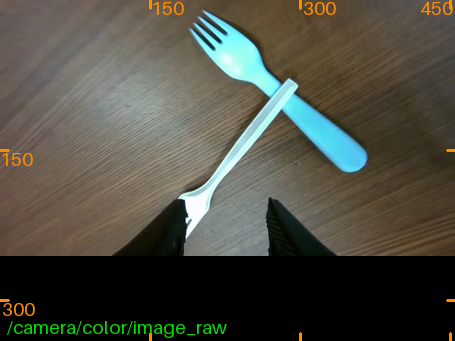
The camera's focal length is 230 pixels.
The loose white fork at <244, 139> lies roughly 86 millimetres from the fingertips.
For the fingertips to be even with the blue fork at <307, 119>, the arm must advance 81 millimetres.
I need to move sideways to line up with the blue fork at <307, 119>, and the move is 57 millimetres right.
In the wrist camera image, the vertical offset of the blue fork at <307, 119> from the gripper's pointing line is 6 millimetres up.
